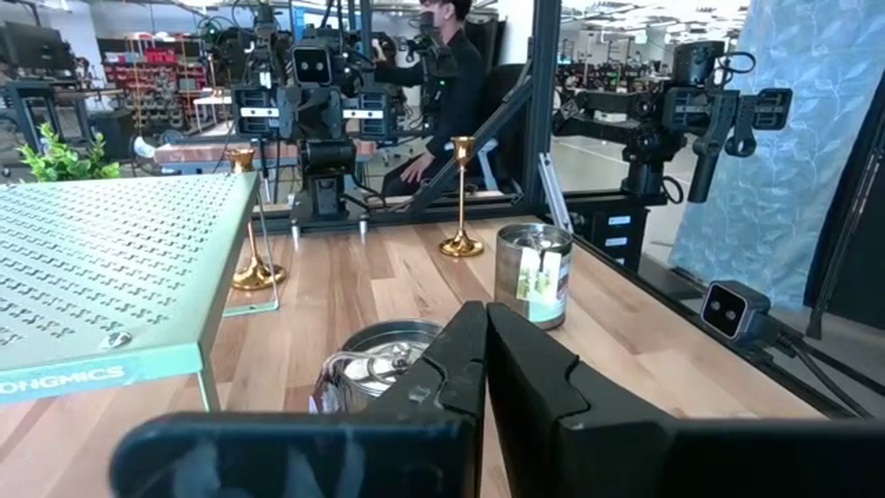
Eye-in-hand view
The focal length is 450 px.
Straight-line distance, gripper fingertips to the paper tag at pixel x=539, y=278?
325 mm.

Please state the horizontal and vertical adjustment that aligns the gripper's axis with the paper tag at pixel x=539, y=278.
Right 78 mm, then down 113 mm.

